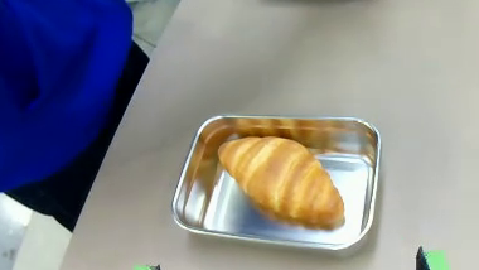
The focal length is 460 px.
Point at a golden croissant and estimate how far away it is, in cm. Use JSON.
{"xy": [275, 169], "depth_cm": 42.2}
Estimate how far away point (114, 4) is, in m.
0.586
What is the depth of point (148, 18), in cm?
215.2
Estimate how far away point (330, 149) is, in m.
0.463
